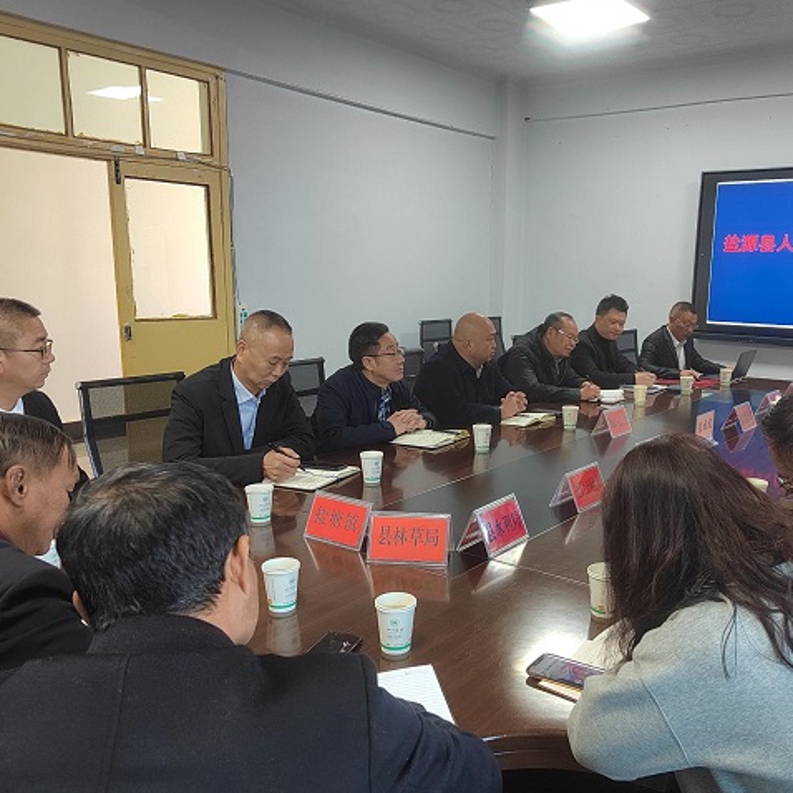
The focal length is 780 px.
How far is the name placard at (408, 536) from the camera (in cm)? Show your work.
Opposite edges: (367, 537), (450, 541)
Actual size: about 20.4 cm
Size in the image = sqrt((450 - 367)^2 + (541 - 537)^2) = 83 px
Depth = focal length * actual size / size in the image = 780 * 20.4 / 83 = 191.7 cm
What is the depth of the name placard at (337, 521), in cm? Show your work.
Opposite edges: (307, 514), (367, 528)
Actual size: about 16.2 cm
Size in the image = sqrt((367 - 307)^2 + (528 - 514)^2) = 62 px
Depth = focal length * actual size / size in the image = 780 * 16.2 / 62 = 203.8 cm
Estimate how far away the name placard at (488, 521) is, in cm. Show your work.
Opposite edges: (456, 550), (524, 519)
Actual size: about 19.4 cm
Size in the image = sqrt((524 - 456)^2 + (550 - 519)^2) = 75 px
Depth = focal length * actual size / size in the image = 780 * 19.4 / 75 = 201.8 cm
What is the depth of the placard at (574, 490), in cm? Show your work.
Opposite edges: (555, 491), (603, 491)
Actual size: about 15.0 cm
Size in the image = 603 - 555 = 48 px
Depth = focal length * actual size / size in the image = 780 * 15.0 / 48 = 243.8 cm
